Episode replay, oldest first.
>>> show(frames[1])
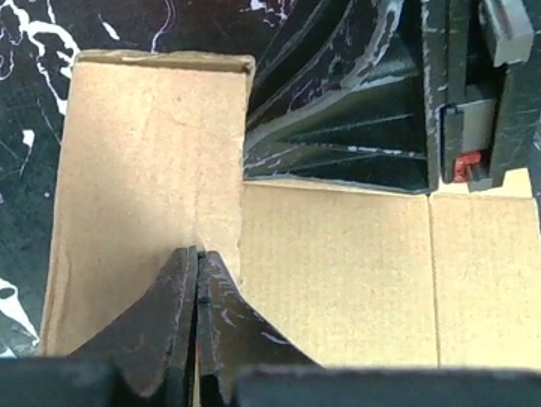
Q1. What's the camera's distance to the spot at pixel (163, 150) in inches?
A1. 6.1

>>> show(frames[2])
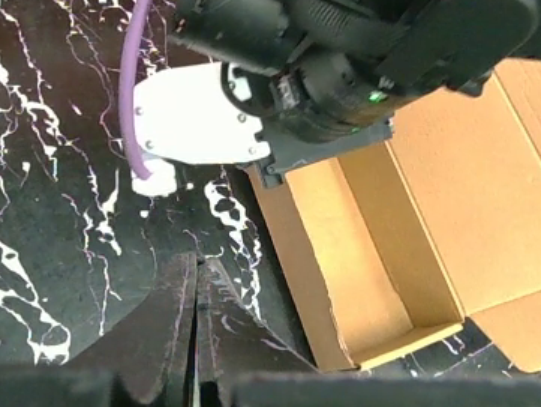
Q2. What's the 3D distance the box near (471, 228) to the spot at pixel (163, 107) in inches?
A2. 9.6

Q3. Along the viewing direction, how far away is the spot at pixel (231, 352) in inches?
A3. 3.1

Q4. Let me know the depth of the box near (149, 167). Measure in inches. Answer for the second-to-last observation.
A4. 6.1

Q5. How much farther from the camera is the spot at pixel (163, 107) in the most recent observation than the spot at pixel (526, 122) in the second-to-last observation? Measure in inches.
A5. 5.9

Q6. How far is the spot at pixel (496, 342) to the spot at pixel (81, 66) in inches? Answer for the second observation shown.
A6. 14.3

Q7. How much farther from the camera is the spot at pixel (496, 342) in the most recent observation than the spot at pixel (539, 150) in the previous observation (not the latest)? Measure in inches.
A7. 5.6

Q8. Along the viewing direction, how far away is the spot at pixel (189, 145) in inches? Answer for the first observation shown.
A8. 6.2

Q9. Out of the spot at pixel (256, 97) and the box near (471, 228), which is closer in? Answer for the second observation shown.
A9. spot at pixel (256, 97)

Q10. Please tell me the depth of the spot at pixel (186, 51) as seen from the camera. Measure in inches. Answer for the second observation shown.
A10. 18.9

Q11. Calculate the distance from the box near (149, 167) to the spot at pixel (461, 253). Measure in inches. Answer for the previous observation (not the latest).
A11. 6.3

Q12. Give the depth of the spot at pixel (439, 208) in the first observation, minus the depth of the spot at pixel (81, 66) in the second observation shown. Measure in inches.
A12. -7.0

